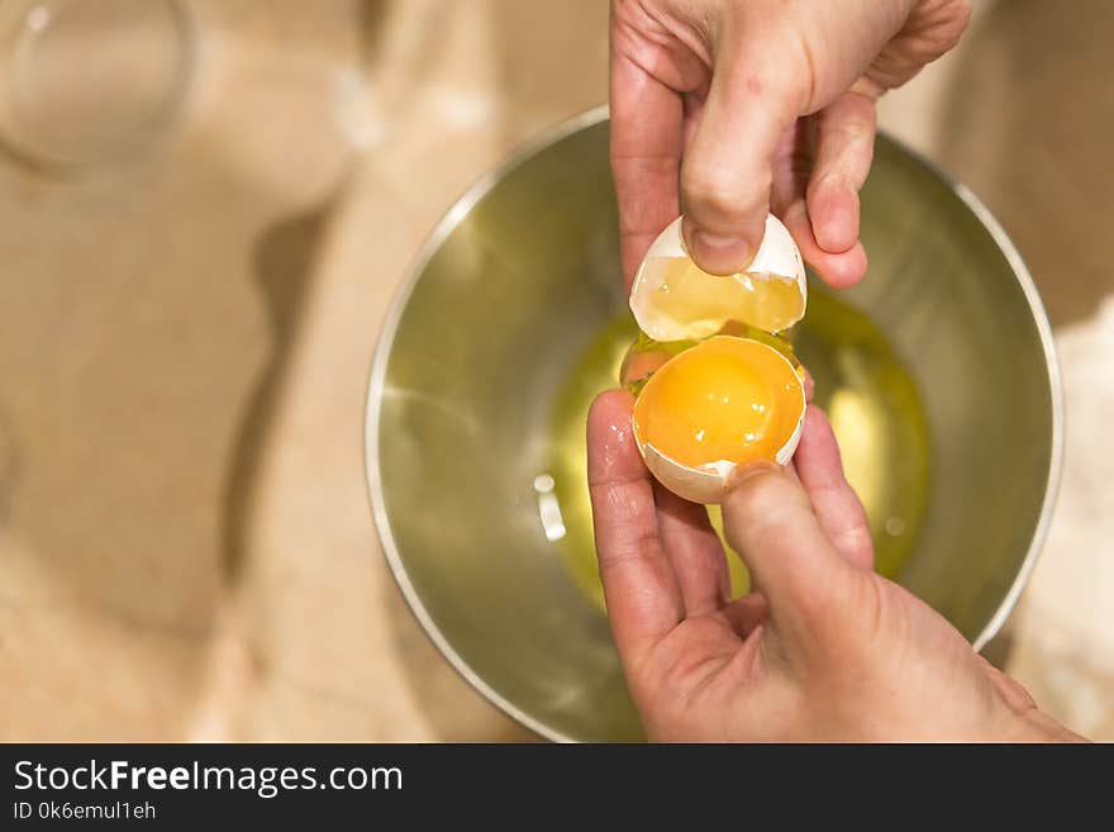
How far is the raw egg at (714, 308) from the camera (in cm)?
63.6
